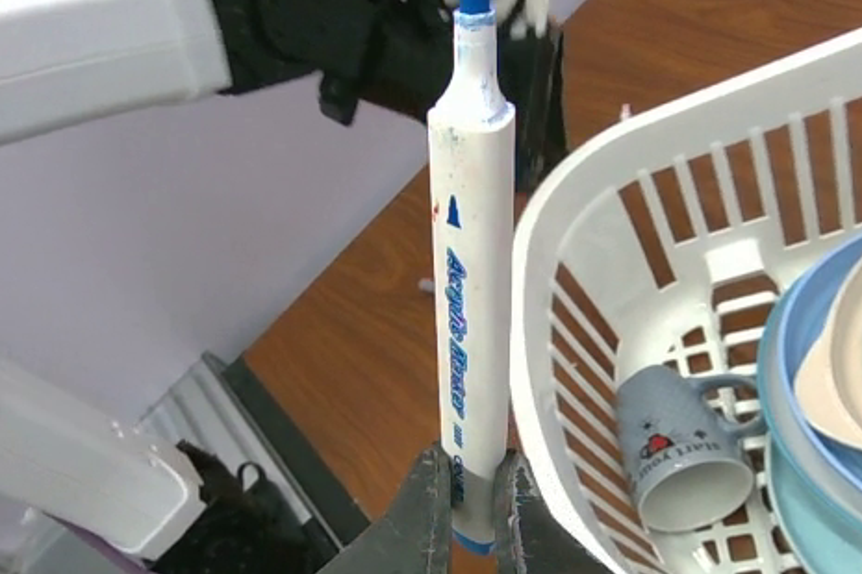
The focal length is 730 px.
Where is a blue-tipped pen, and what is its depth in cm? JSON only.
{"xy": [468, 241], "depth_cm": 10.7}
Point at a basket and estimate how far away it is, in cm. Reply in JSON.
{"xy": [690, 132], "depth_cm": 41.1}
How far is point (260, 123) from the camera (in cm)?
66.8
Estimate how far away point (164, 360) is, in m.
0.73
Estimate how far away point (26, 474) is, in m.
0.37
